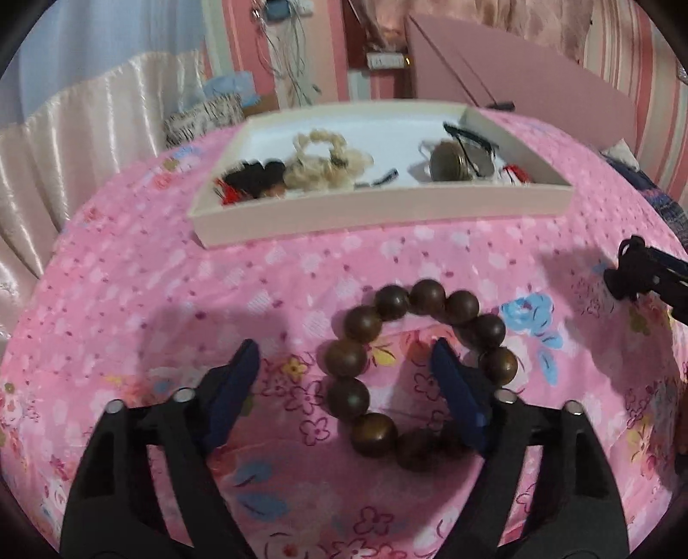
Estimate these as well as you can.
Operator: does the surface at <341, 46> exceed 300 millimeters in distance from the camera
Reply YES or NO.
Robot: YES
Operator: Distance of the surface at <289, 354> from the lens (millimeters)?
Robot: about 128 millimeters
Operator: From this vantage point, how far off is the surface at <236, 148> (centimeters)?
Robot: about 26.1 centimeters
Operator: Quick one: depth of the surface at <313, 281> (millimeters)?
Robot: about 158 millimeters
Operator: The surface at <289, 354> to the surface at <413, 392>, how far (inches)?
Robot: about 2.5 inches
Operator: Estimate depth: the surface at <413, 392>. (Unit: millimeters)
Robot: about 110 millimeters
